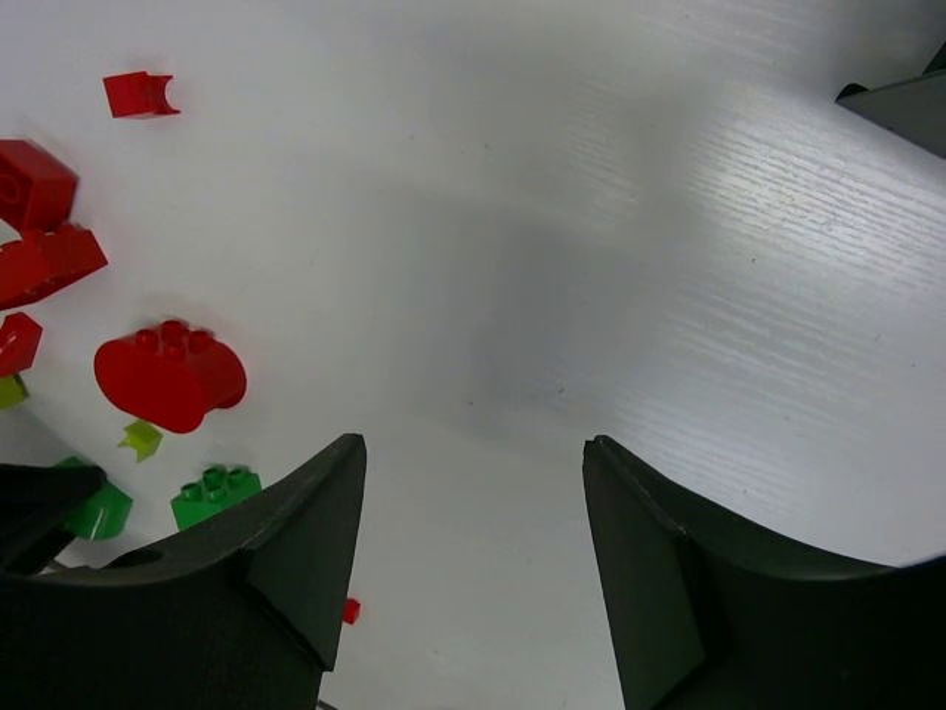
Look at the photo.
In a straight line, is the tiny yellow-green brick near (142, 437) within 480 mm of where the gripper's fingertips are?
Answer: Yes
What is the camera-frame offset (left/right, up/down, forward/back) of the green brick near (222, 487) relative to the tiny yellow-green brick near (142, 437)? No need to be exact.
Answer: Right: 53 mm, down: 23 mm and back: 19 mm
